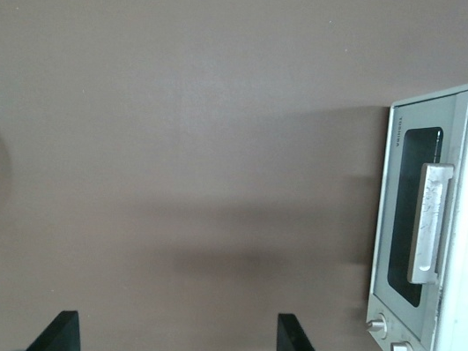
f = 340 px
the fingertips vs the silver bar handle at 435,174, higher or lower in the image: Lower.
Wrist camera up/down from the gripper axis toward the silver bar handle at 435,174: Up.
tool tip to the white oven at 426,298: 37 centimetres.
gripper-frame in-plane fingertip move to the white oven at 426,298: Right: 27 centimetres / down: 10 centimetres.
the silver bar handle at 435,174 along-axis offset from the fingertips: 21 centimetres.
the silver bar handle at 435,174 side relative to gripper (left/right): Right.
